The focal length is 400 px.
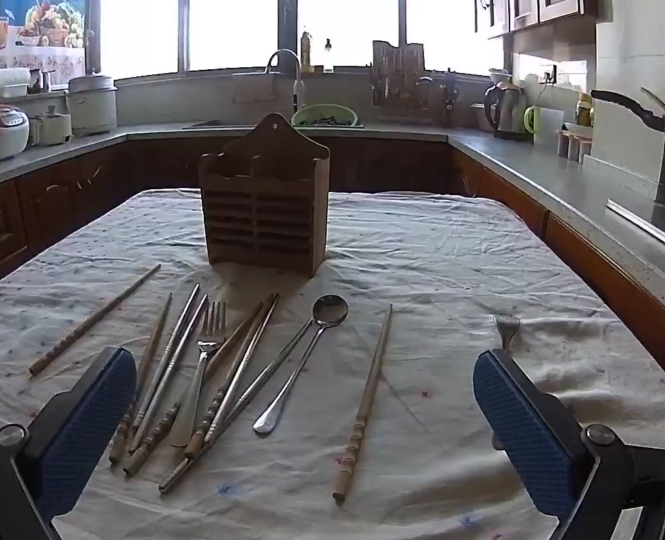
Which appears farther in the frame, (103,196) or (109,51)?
(109,51)

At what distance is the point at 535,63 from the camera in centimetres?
169.0

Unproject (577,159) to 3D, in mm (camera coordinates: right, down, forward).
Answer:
(809, -338, 1107)

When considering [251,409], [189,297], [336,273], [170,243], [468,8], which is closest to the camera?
[251,409]

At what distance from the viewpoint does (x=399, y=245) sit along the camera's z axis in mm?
574

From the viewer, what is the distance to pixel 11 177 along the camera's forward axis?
0.942 m

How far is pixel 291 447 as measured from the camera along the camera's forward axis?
0.248m

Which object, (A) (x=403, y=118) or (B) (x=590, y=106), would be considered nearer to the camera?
(B) (x=590, y=106)

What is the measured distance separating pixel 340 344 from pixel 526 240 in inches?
16.04

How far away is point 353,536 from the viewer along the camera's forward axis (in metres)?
0.186

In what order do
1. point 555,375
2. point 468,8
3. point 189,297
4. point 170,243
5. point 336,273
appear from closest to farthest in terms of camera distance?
point 555,375 → point 189,297 → point 336,273 → point 170,243 → point 468,8

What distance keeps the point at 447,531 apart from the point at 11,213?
1.367 metres

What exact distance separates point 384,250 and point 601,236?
33.5 cm

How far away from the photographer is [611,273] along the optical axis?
47.3 cm

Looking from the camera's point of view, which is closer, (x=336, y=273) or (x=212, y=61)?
(x=336, y=273)

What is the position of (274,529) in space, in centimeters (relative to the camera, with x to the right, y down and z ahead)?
(-2.9, 14.5, 18.8)

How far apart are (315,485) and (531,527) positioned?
13.4cm

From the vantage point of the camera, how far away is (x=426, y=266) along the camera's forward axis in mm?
514

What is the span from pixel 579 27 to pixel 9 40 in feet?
8.351

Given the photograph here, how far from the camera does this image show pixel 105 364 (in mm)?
86

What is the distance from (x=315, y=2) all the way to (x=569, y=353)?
91.22 inches

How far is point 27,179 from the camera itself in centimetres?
102.6

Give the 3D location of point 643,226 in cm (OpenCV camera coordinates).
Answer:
(50.0, -5.4, 49.9)
